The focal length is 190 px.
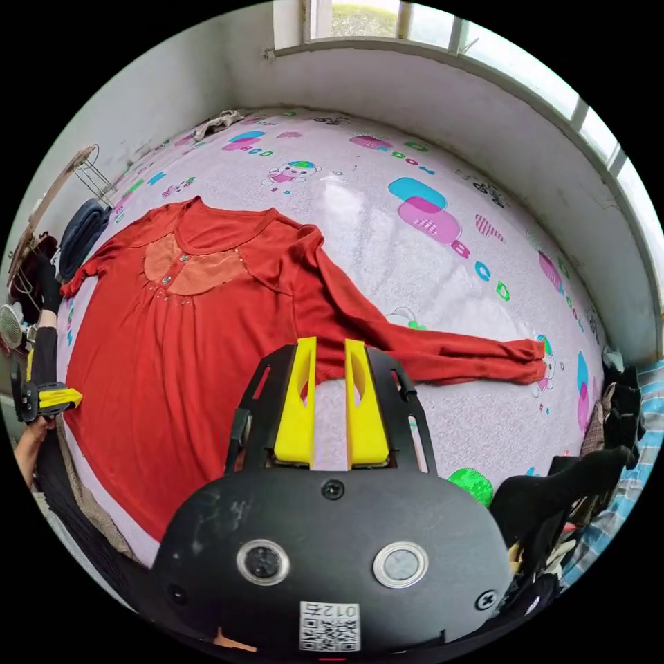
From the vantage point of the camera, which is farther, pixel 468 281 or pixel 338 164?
pixel 338 164

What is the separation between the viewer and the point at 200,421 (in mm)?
264

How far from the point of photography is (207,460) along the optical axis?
247 mm

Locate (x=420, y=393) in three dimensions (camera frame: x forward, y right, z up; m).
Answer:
(0.308, 0.154, -0.097)

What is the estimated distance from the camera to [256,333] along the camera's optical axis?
1.071 feet

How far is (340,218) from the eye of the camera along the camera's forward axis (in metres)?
0.42

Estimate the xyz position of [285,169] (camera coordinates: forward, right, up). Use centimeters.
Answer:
(49.0, -15.4, 55.9)

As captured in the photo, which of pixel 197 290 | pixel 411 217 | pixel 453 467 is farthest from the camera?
pixel 411 217

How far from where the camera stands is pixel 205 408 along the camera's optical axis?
0.897ft

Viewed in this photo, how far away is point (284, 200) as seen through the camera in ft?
1.44

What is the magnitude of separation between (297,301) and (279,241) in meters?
0.16

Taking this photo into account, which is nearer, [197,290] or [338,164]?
[197,290]

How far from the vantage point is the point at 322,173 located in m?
0.48

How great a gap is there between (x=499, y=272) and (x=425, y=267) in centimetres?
27.8

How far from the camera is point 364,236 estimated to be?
407 millimetres

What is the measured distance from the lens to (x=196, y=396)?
0.904 feet

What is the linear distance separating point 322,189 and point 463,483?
2.548 feet

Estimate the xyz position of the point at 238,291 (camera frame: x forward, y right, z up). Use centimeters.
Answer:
(35.1, -18.2, 9.1)

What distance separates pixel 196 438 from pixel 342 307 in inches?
13.59

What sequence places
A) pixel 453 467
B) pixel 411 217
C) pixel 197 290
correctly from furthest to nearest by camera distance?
pixel 411 217 → pixel 197 290 → pixel 453 467

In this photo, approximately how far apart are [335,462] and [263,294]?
1.058 feet

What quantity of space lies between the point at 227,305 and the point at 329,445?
312 mm

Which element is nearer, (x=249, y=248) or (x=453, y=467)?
(x=453, y=467)
